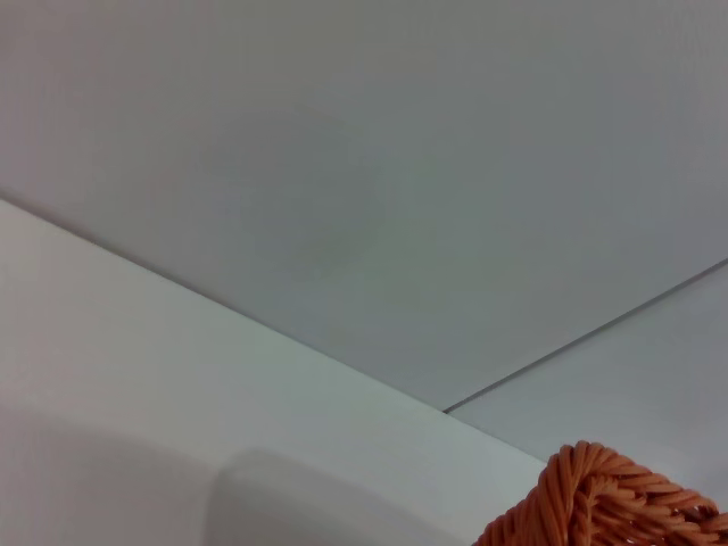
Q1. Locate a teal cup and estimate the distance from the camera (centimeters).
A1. no teal cup visible

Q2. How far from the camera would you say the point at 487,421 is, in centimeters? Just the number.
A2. 46.5

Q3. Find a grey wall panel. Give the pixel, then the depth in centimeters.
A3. 377,171, 27.6 centimetres

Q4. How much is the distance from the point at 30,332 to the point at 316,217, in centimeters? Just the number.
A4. 11.7

